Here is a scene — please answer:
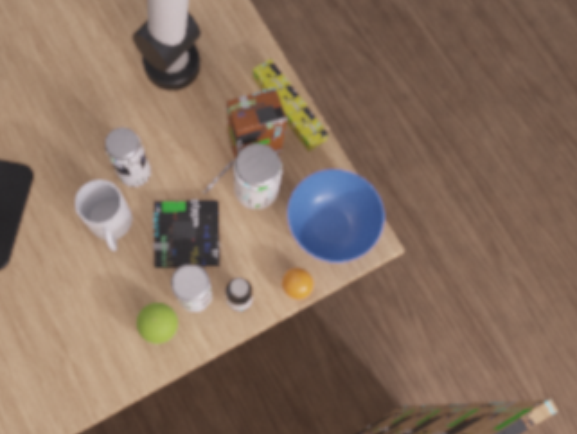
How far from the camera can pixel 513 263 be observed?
2105mm

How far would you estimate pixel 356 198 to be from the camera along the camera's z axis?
126.8 cm

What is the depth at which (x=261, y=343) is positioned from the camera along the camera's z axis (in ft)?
6.455

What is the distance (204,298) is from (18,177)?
1.503 ft

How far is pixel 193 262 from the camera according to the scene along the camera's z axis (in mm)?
1211

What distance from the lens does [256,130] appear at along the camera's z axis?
3.816ft

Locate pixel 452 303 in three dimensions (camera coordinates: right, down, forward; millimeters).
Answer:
(522, 276, 2050)

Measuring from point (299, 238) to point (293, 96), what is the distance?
0.297 meters

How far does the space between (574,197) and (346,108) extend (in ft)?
2.696

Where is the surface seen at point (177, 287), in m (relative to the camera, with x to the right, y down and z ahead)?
(-0.192, 0.121, 1.094)

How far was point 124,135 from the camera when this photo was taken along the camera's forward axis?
3.748 feet

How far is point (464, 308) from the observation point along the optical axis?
2048mm

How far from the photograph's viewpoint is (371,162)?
217.2 cm

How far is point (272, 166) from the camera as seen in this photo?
115.9cm

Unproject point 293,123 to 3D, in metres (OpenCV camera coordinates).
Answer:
(0.010, -0.186, 1.294)
